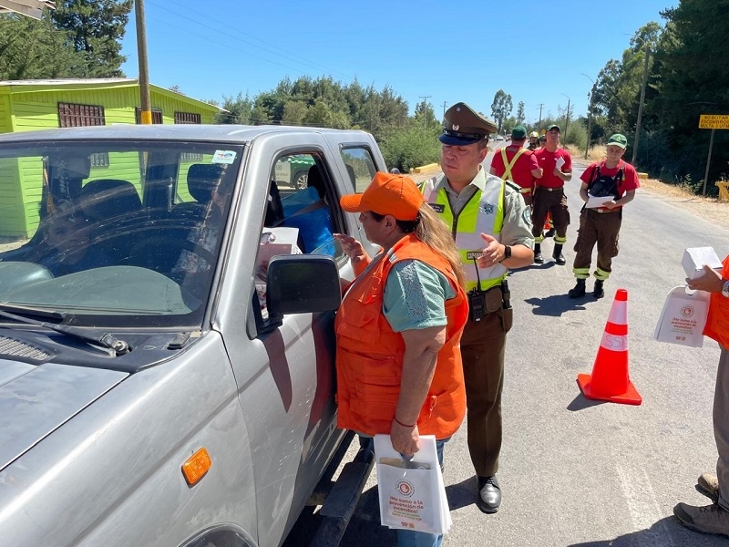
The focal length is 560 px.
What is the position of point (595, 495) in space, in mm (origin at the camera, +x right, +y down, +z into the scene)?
(1336, 1283, 3240)

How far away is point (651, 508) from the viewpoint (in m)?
3.13

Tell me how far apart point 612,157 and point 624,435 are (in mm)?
4208

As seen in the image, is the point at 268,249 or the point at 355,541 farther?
the point at 355,541

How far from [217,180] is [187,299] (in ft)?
1.70

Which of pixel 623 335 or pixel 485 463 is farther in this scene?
pixel 623 335

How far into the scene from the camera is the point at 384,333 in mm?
1969

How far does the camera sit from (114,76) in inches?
1618

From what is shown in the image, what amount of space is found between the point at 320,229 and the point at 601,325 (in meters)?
4.50

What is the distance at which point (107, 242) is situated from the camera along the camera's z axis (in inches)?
79.0

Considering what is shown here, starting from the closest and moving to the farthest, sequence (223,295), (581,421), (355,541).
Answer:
1. (223,295)
2. (355,541)
3. (581,421)

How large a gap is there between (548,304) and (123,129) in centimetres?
577

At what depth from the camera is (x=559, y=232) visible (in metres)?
9.16

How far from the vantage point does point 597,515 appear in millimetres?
3066

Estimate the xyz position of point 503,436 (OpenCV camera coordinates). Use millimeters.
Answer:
(966, 1131, 3896)

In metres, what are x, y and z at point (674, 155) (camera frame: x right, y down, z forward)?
(20.10, -7.65, 36.31)

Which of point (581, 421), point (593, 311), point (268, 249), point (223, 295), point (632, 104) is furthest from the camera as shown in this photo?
point (632, 104)

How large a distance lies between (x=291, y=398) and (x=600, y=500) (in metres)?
2.23

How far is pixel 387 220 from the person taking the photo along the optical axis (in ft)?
6.87

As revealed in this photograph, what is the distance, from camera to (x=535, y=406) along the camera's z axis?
4332mm

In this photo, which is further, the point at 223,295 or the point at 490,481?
the point at 490,481

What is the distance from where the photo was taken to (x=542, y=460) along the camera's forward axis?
358 centimetres

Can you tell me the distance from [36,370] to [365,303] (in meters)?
1.01
